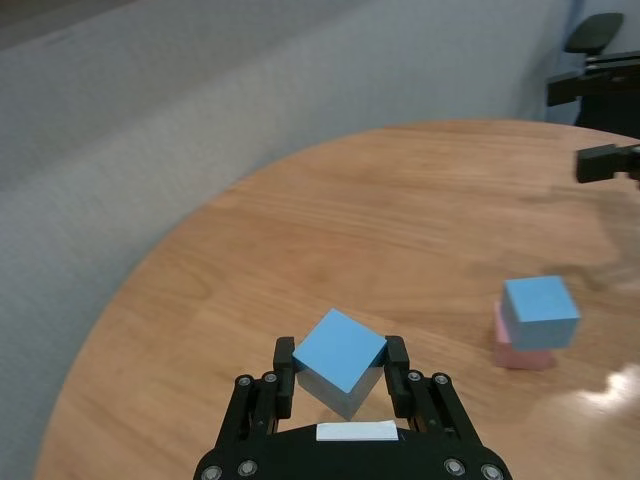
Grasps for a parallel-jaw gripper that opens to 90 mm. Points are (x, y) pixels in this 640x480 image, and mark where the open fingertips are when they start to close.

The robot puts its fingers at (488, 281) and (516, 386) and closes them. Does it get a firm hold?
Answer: Yes

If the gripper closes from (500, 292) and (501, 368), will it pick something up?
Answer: Yes

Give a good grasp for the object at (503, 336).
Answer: [[477, 326], [583, 332]]

